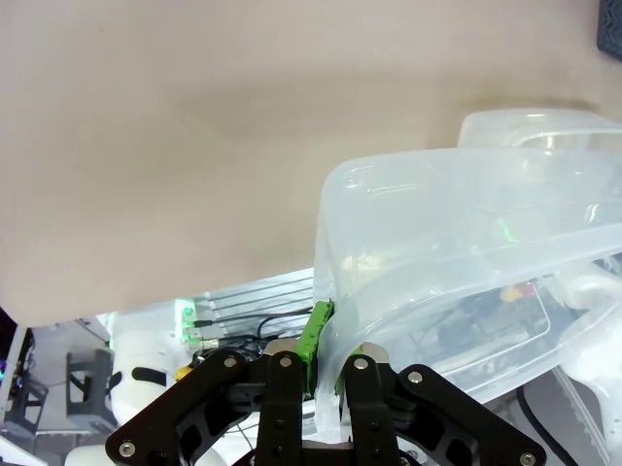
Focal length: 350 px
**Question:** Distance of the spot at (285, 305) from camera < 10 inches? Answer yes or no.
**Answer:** no

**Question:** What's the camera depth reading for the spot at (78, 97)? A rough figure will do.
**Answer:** 10 inches

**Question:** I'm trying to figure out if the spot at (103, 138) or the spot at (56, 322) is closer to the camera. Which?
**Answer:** the spot at (103, 138)

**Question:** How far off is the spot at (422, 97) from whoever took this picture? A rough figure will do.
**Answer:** 13 inches

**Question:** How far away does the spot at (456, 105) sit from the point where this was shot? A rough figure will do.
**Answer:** 14 inches

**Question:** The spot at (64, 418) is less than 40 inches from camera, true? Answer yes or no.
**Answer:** no

